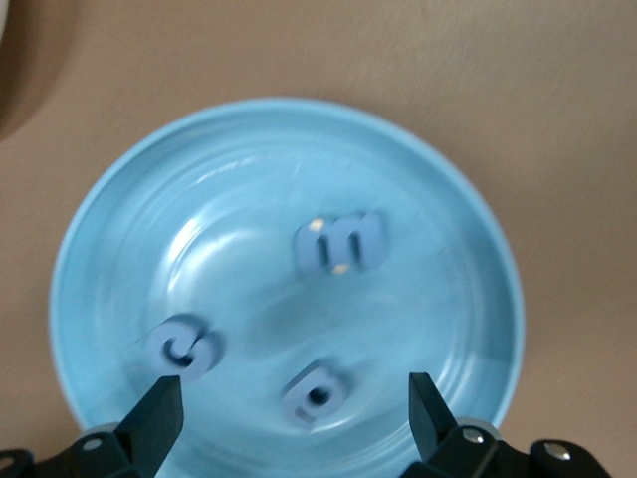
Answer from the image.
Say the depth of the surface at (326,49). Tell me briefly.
Relative to the camera, the surface at (326,49) sits at a depth of 163 millimeters.

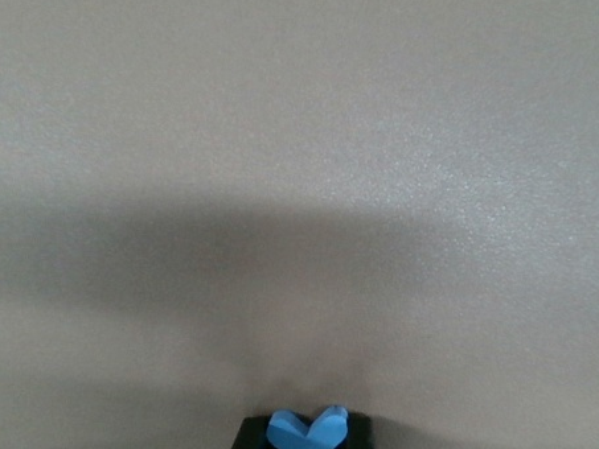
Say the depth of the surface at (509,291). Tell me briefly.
Relative to the camera, the surface at (509,291) sits at a depth of 147 millimeters.

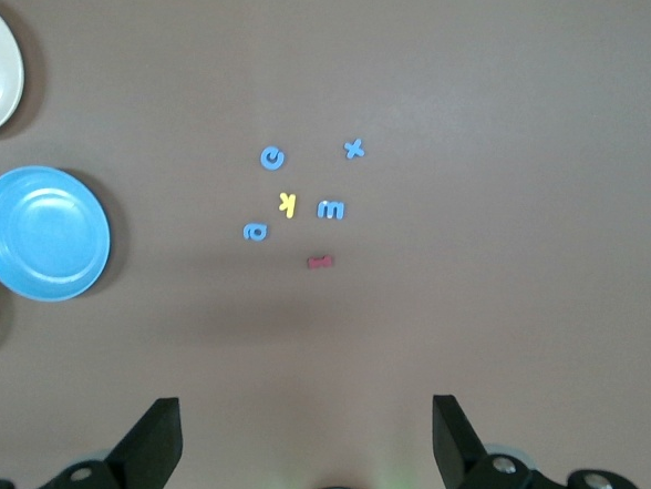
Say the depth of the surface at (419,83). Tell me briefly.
Relative to the camera, the surface at (419,83) sits at a depth of 591 millimeters.

